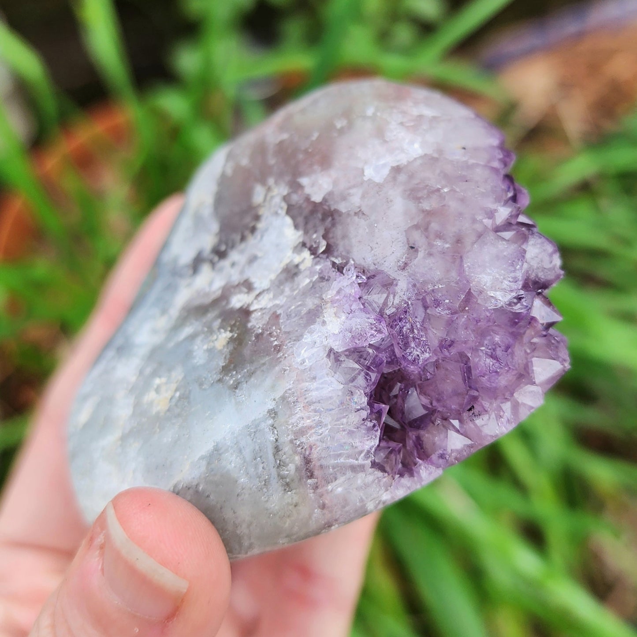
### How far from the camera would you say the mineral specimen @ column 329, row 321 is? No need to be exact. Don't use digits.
eleven centimetres

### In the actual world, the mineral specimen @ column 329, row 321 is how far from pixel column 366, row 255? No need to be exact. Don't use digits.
one centimetre

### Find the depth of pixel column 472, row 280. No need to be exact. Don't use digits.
ten centimetres

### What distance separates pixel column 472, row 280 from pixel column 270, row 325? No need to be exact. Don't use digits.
three centimetres

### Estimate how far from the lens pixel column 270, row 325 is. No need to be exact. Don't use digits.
eleven centimetres

